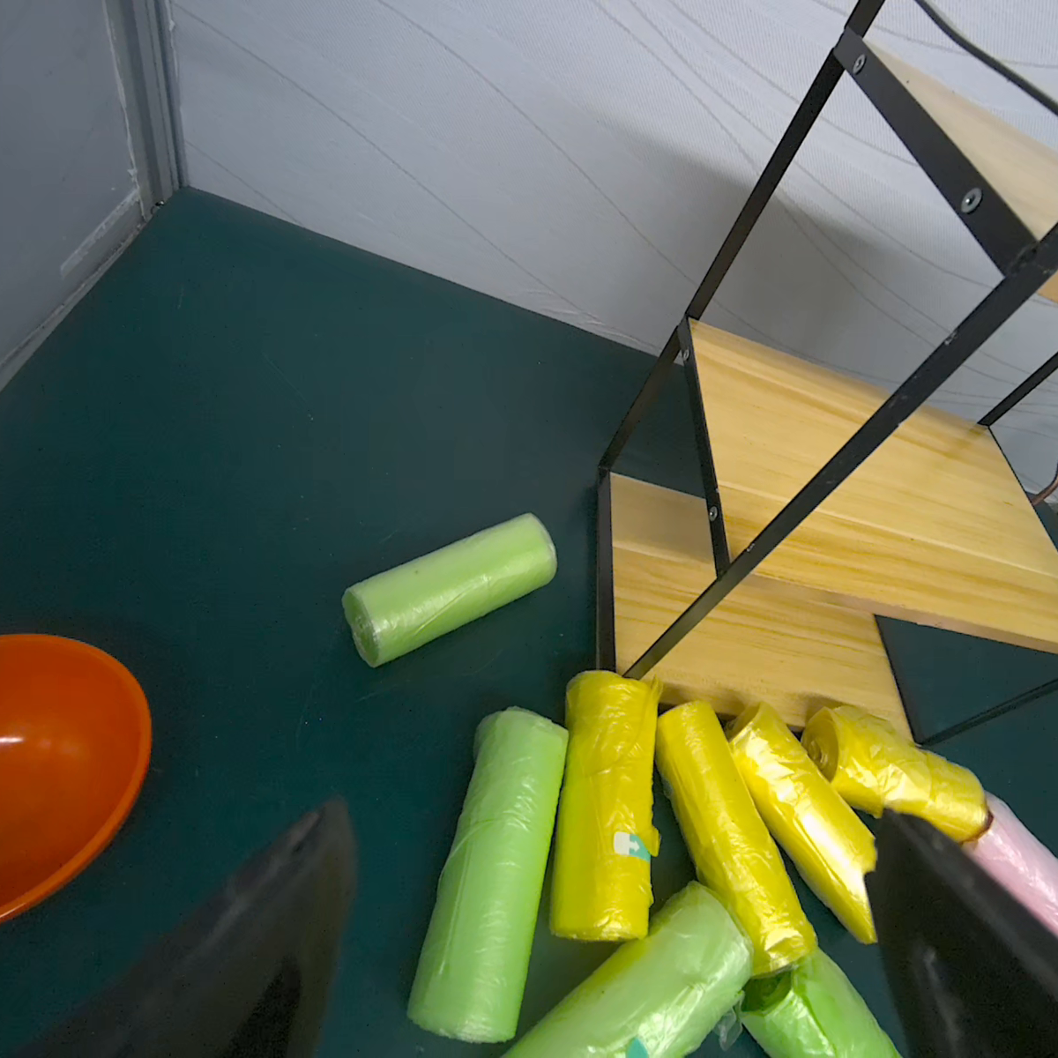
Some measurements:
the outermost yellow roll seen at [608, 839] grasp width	5.2 cm.
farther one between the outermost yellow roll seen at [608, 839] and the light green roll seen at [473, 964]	The outermost yellow roll.
